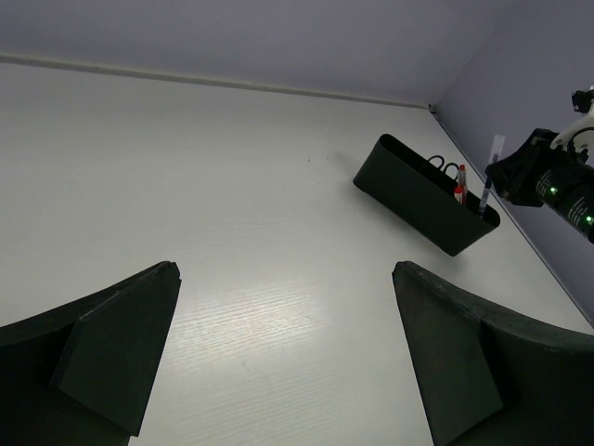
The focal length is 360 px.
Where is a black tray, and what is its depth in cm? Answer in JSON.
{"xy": [394, 176], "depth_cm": 60.8}
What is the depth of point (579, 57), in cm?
71.9
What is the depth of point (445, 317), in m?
0.10
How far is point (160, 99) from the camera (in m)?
0.61
